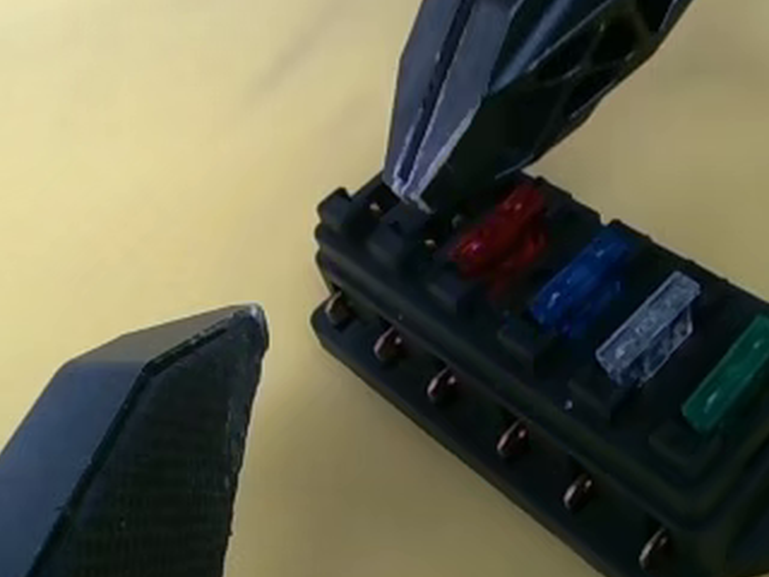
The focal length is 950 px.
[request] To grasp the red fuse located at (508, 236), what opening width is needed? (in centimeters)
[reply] 1 centimeter
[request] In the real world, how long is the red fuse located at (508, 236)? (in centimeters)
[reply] 2 centimeters
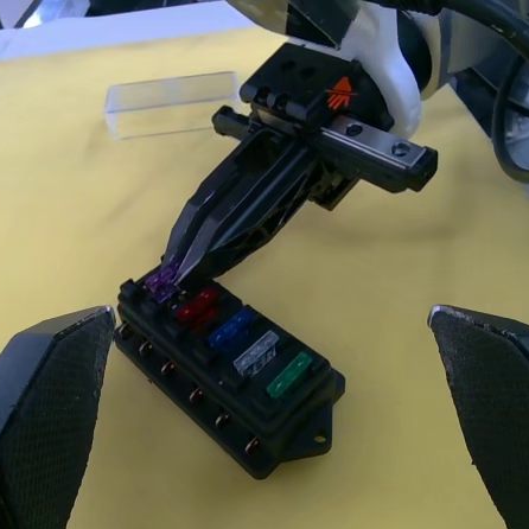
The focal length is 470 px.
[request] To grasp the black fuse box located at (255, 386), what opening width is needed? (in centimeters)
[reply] 5 centimeters
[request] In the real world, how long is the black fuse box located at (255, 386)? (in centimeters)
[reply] 10 centimeters
